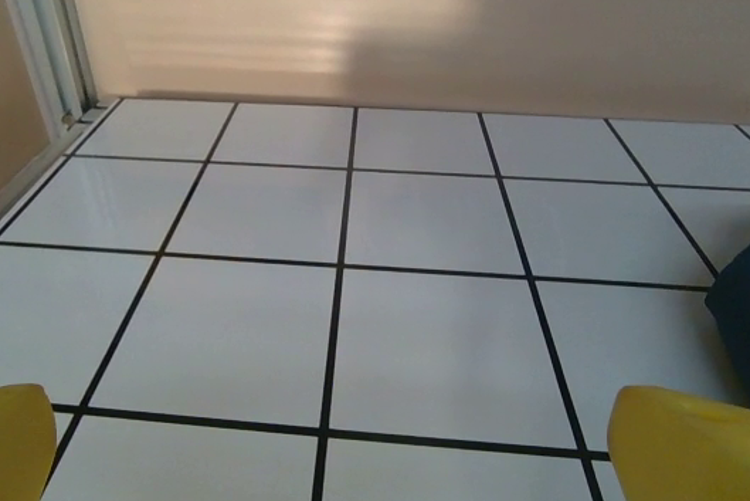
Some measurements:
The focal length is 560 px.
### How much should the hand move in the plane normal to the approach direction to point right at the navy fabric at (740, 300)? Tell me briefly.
It's 17.5 centimetres right and 6.6 centimetres down.

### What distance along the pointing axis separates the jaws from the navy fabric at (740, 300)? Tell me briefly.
Approx. 12.5 centimetres.

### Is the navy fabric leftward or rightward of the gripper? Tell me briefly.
For the navy fabric, it's right.

